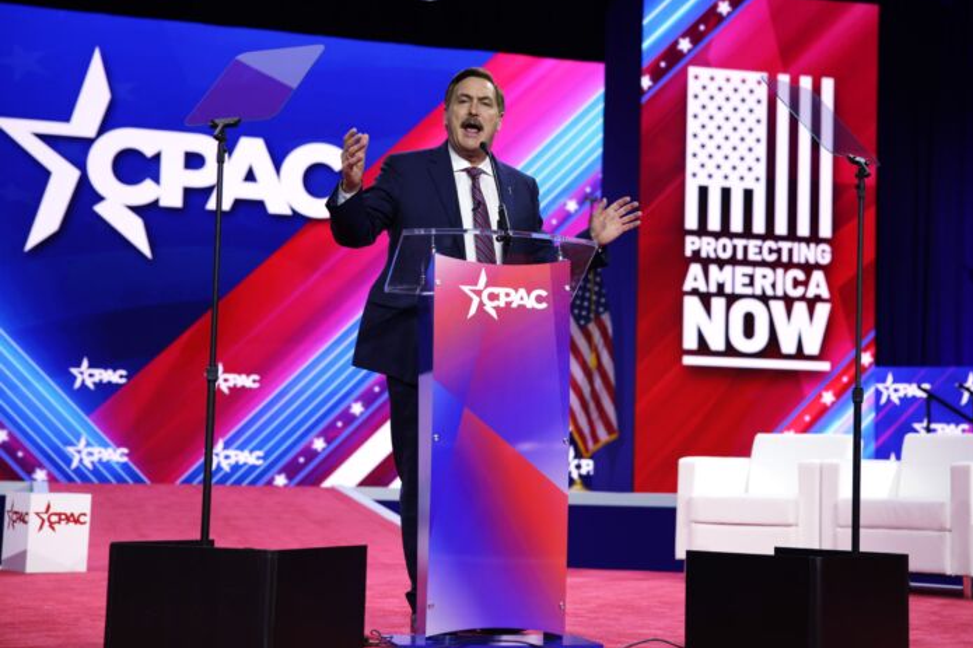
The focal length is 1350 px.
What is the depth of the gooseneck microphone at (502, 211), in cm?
312.1
